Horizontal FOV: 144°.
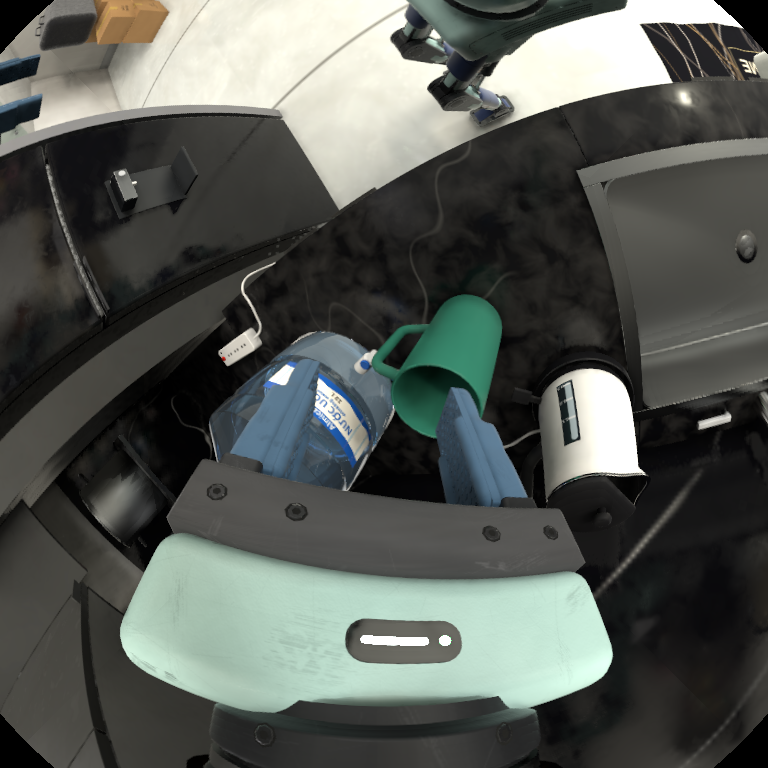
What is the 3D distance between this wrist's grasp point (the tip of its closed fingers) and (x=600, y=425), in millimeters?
302

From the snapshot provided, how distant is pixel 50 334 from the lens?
33.6cm

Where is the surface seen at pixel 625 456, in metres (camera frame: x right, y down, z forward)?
(0.272, 0.082, 0.262)

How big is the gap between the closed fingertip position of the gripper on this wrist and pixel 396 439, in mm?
547

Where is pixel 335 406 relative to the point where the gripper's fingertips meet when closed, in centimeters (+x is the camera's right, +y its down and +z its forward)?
(-7.1, 2.6, 29.8)

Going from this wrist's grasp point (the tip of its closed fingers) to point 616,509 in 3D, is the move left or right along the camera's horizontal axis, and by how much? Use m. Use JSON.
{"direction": "right", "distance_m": 0.269}

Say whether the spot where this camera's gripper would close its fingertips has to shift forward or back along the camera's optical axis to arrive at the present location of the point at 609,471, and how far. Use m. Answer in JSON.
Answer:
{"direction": "forward", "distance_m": 0.101}

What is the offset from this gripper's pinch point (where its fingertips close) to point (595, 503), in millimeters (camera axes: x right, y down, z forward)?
(237, 126, 112)

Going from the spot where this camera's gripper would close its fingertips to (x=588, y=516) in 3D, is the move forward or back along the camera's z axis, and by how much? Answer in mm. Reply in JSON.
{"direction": "forward", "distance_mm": 126}

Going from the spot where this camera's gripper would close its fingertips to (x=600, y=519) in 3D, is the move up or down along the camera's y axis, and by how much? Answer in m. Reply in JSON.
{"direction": "down", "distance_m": 0.140}

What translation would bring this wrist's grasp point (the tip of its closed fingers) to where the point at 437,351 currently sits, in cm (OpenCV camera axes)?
(5.5, -4.0, 14.6)

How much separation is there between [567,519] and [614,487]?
3.00 inches

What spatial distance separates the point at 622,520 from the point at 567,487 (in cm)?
10.7

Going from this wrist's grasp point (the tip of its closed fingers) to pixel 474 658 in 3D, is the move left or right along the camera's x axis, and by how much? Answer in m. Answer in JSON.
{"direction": "right", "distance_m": 0.016}

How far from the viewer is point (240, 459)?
0.247ft

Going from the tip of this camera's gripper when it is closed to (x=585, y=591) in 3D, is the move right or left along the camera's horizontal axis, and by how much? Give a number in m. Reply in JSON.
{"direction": "right", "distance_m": 0.046}

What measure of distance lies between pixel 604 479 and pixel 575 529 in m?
0.103

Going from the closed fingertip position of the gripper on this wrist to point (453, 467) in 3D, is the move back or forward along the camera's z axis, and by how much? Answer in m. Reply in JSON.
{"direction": "back", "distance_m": 0.030}

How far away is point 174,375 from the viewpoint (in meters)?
1.057

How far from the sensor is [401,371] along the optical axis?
30.3 centimetres
